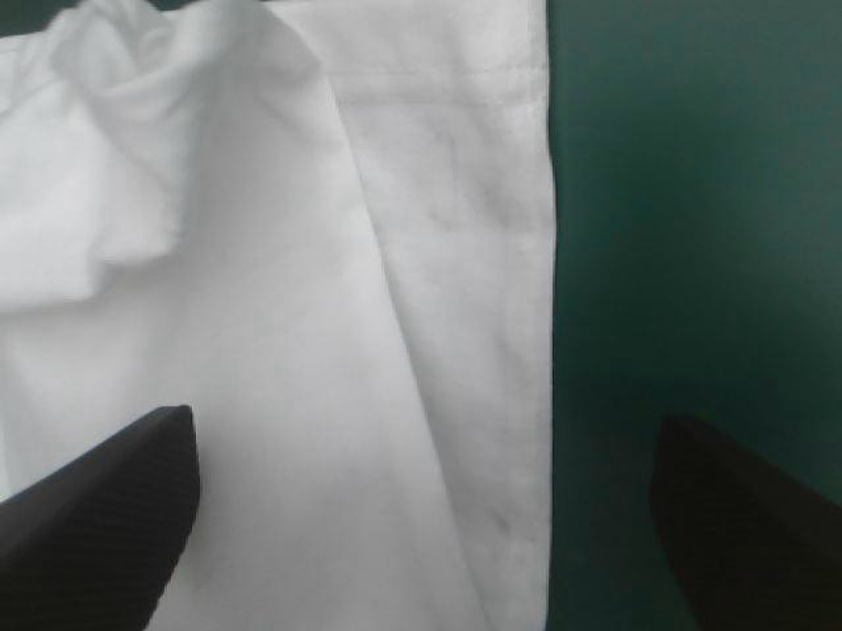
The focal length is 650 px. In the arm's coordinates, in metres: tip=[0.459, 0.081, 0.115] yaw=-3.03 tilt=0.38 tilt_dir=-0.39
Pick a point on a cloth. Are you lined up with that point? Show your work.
Cloth: pixel (276, 209)
Where the gripper would land: (460, 412)
Error right in the picture: about -0.046 m
Error up in the picture: about 0.042 m
Picture right, in the arm's axes = (cos(yaw), sin(yaw)) = (cos(-3.03), sin(-3.03)) = (-0.994, -0.111)
Picture up, in the arm's axes = (-sin(yaw), cos(yaw)) = (0.111, -0.994)
Move = error right * picture right + error up * picture up = -0.046 * (-0.994, -0.111) + 0.042 * (0.111, -0.994) = (0.050, -0.037) m
Goal = tip + move = (0.459, 0.081) + (0.050, -0.037) = (0.509, 0.044) m
Length of the move = sqrt(0.050^2 + (-0.037)^2) = 0.062 m
Lined up (within 0.02 m)? 0.062 >= 0.02, so no
